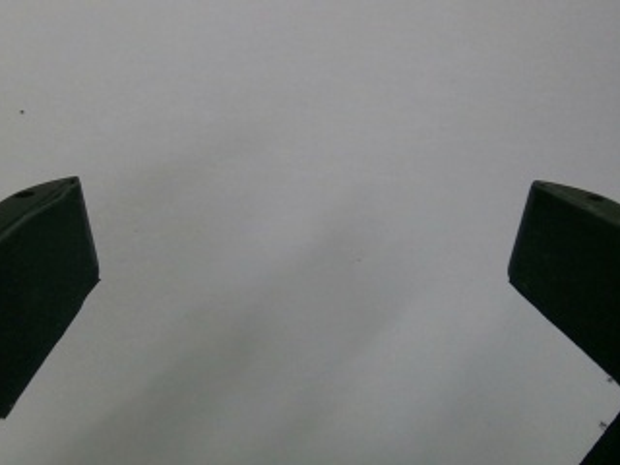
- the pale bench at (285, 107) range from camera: 20.5 cm
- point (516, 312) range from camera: 17.2 cm
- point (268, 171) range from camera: 18.7 cm
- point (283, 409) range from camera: 14.3 cm
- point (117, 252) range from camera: 15.9 cm
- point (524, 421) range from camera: 15.3 cm
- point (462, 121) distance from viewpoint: 21.7 cm
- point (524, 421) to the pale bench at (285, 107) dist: 16.3 cm
